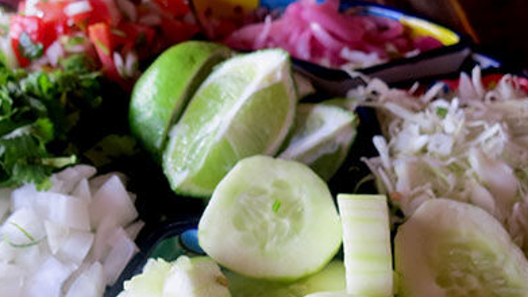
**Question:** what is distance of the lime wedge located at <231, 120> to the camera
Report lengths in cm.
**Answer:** ~26.0 cm.

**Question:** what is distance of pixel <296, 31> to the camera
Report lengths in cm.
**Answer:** ~33.7 cm.

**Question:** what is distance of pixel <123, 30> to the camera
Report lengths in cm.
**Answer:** ~31.2 cm.

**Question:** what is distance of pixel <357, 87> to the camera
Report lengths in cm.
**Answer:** ~30.4 cm.

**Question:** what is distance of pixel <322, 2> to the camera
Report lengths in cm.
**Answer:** ~34.9 cm.

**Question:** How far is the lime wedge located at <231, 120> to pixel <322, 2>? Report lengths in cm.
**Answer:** ~11.7 cm.

